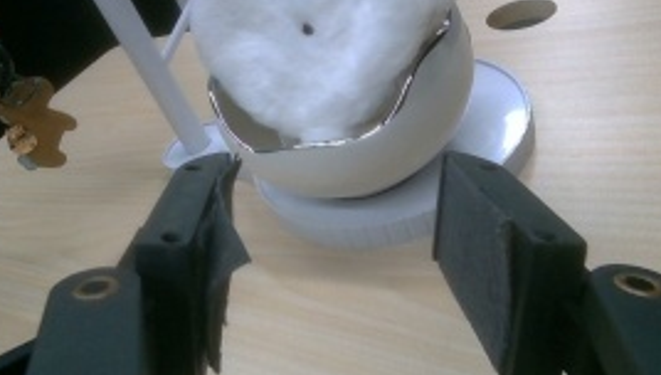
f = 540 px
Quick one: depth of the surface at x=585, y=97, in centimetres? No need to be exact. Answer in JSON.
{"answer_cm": 31}
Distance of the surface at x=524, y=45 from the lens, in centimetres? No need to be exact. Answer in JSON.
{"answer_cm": 37}
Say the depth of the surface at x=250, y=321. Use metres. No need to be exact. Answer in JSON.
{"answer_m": 0.27}
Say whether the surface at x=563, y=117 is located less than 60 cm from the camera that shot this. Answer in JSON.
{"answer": true}
